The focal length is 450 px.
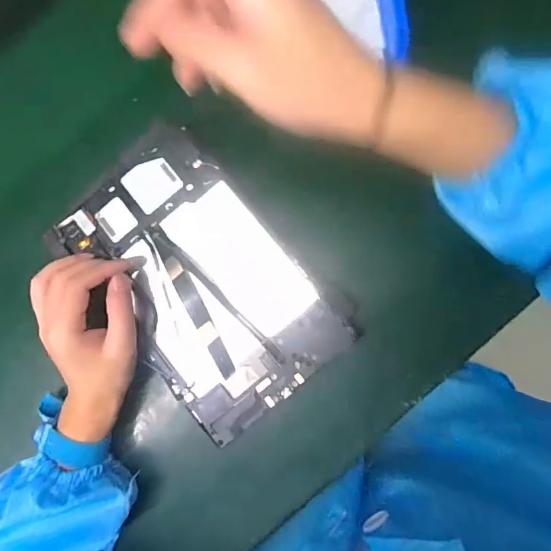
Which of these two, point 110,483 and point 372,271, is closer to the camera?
point 110,483

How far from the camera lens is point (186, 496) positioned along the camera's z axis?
405mm

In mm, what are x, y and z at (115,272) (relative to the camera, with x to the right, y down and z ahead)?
(-127, -2, 355)

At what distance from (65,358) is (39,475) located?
0.310ft

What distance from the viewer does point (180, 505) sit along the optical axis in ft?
1.316

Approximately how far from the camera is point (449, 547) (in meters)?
0.223

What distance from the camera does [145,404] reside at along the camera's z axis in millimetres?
418

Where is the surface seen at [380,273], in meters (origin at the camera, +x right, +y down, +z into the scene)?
(0.095, -0.002, 0.405)

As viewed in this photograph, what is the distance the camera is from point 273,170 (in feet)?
1.360

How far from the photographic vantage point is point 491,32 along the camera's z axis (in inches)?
18.02

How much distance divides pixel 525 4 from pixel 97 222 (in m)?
0.449

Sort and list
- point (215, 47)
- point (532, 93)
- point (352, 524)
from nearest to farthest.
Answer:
1. point (215, 47)
2. point (532, 93)
3. point (352, 524)

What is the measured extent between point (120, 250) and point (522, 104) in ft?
1.031

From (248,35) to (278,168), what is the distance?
21.3cm

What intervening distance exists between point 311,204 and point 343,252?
54mm

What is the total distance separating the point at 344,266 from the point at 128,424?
9.80 inches

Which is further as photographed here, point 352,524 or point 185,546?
point 185,546

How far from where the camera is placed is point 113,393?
36.2 cm

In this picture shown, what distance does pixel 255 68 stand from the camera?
20.7 cm

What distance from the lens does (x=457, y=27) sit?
48.3 cm

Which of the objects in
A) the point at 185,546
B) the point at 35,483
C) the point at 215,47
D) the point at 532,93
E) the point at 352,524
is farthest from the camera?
the point at 185,546

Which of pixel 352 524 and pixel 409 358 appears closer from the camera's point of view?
pixel 352 524

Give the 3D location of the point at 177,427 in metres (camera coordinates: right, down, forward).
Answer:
(-0.091, 0.142, 0.418)
